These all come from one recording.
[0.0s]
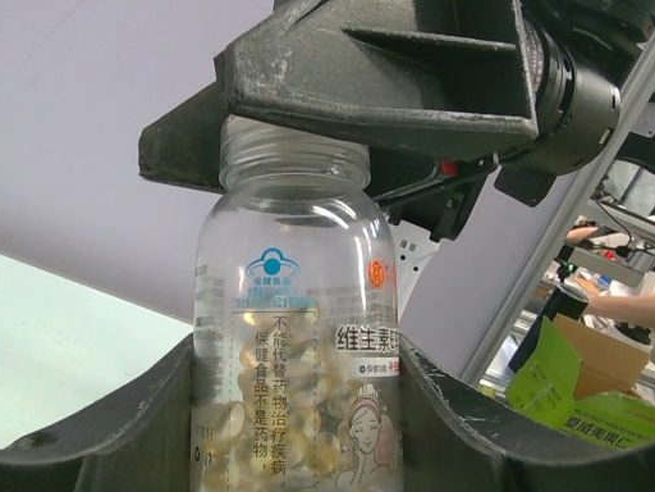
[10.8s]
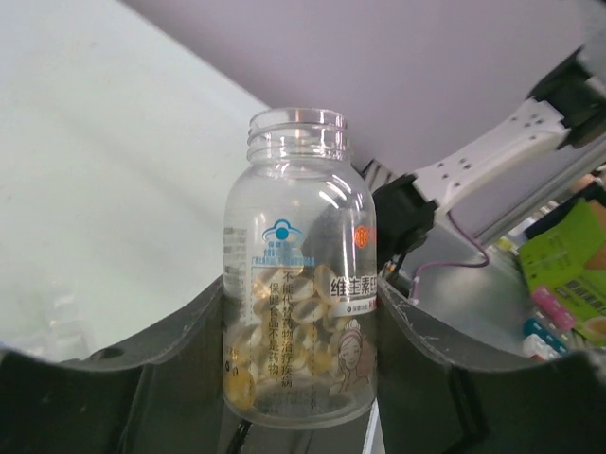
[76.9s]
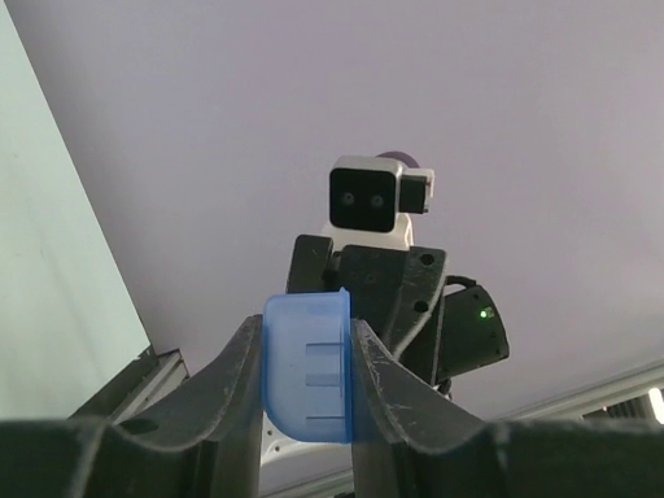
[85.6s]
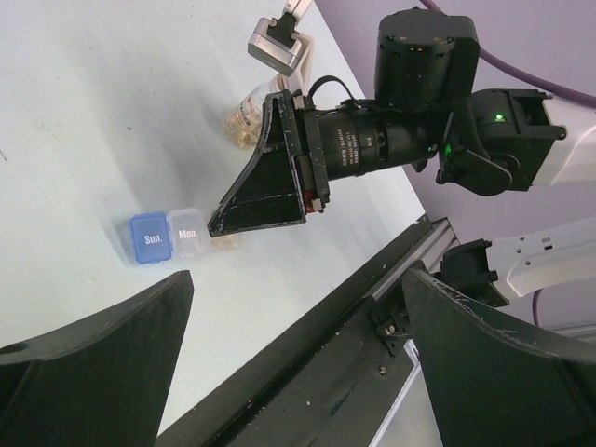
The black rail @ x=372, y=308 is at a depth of 48.9 cm.
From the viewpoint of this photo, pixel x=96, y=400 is 8.1 cm away.
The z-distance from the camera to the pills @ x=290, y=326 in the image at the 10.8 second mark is 10.3 cm.
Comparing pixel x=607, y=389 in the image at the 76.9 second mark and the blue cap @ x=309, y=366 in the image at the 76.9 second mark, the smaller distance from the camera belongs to the blue cap @ x=309, y=366 in the image at the 76.9 second mark.
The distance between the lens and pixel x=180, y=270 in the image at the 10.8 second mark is 41.1 cm.
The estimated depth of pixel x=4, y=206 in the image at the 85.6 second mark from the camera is 25.2 cm.
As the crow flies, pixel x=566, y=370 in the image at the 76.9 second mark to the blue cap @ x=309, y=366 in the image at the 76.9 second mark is 82.0 cm.
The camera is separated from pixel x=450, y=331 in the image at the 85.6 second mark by 10.4 cm.
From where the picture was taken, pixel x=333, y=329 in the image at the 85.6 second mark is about 43.8 cm away.
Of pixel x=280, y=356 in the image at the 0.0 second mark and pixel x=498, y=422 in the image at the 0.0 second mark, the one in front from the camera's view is pixel x=498, y=422 in the image at the 0.0 second mark.
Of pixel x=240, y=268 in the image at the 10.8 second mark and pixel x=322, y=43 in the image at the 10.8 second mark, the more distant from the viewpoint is pixel x=322, y=43 in the image at the 10.8 second mark.
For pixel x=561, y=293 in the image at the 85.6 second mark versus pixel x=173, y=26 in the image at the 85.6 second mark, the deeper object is pixel x=561, y=293 in the image at the 85.6 second mark.
